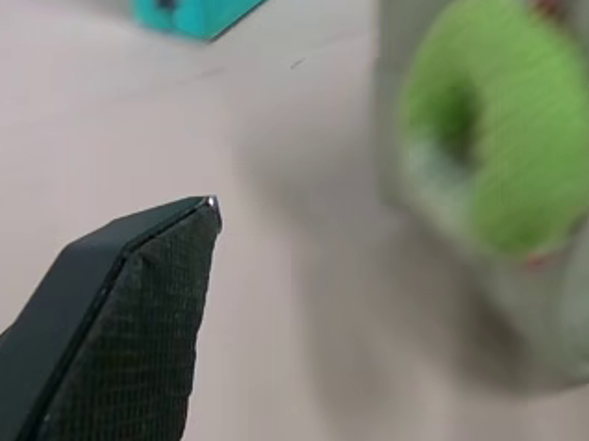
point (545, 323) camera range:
185 mm
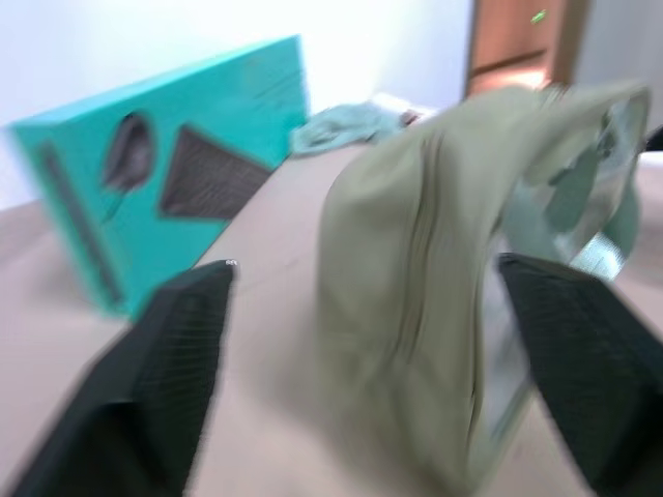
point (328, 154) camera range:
604 mm
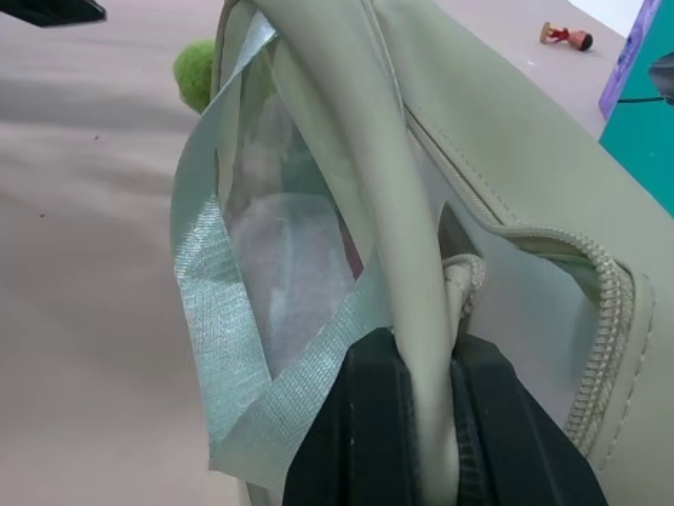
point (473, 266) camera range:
102 mm
